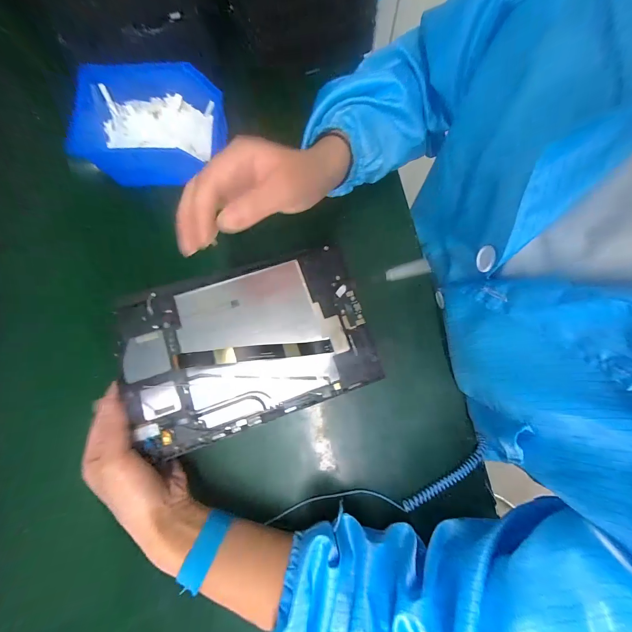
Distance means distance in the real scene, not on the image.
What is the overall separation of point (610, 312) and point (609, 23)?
0.154 metres

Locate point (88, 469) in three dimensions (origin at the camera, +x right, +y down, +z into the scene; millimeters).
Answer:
(-195, 131, 255)

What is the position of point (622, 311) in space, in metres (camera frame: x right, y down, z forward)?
(0.150, -0.002, 0.146)

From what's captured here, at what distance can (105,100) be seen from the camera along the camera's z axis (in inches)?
13.34

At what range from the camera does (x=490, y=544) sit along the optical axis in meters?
0.207

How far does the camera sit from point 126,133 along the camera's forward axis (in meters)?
0.338

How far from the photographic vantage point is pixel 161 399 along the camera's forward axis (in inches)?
10.99

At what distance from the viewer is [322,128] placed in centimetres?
28.0

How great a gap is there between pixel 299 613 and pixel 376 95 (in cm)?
43.2

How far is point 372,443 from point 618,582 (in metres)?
0.195

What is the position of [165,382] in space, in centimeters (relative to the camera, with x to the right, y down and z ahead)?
(-14.3, 6.3, 28.2)

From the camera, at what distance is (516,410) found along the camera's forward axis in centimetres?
23.6

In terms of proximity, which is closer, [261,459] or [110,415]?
[110,415]

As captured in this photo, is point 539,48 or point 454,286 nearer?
point 539,48

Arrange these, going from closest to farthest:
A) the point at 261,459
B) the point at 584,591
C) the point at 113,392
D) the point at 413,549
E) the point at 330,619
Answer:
1. the point at 584,591
2. the point at 330,619
3. the point at 413,549
4. the point at 113,392
5. the point at 261,459

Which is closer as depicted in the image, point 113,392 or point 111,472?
point 111,472

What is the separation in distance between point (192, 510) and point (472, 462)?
10.49 inches

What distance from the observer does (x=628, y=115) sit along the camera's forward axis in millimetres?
145

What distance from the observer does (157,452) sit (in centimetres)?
26.9

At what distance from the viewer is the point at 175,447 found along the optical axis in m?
0.268

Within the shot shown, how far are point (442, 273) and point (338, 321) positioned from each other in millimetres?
118

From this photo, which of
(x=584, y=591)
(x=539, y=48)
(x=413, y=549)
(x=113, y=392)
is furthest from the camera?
(x=113, y=392)

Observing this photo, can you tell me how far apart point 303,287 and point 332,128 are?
150mm
